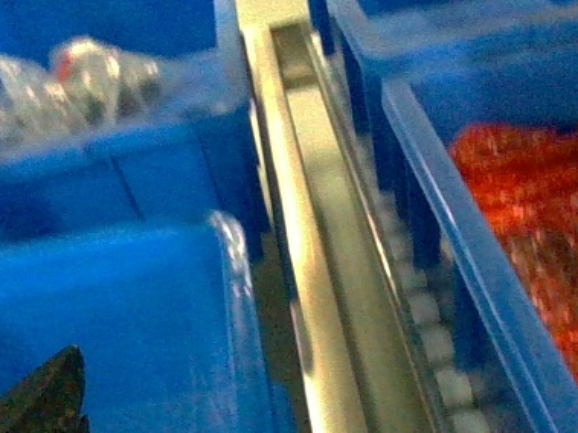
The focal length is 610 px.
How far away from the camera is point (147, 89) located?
0.740m

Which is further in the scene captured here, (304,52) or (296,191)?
(304,52)

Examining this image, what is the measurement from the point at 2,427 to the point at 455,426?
0.381 metres

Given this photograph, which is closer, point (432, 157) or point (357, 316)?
point (432, 157)

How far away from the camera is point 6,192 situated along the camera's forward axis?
1.466 feet

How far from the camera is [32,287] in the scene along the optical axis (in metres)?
0.360

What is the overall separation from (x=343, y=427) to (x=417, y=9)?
662 millimetres

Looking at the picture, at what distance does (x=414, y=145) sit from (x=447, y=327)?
0.171 meters

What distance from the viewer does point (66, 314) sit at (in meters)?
0.377

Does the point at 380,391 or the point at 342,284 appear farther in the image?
the point at 342,284

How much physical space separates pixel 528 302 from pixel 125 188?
1.002 feet

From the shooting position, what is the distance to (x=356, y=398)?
42.5 cm

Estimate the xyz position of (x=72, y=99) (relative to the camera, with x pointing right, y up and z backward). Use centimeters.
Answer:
(-24.0, 12.9, -67.9)

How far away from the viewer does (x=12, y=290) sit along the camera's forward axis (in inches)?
14.20

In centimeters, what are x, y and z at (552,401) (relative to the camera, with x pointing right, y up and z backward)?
(9.7, -6.8, -22.2)

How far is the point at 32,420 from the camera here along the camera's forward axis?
0.082 meters

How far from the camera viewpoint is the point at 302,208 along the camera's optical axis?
1.933ft

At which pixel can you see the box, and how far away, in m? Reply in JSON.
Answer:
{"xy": [19, 320], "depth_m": 0.378}
